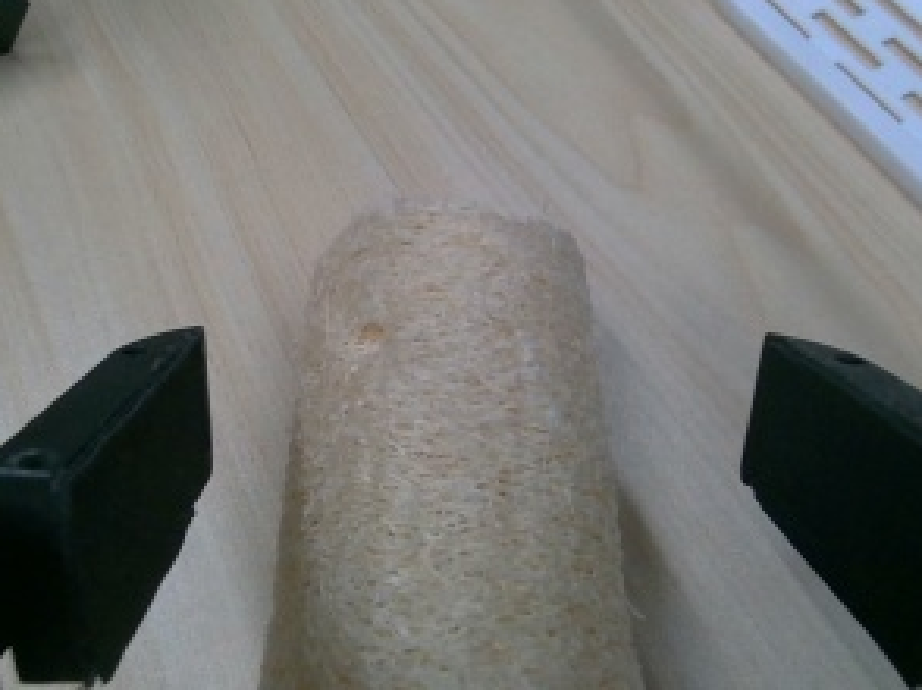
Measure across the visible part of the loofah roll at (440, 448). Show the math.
Actual size ≈ 4.3 cm
Edge pixels: (293, 448), (603, 448)
Size in pixels = 603 - 293 = 310 px
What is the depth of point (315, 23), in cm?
18.2
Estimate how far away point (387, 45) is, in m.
0.18
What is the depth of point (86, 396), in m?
0.07
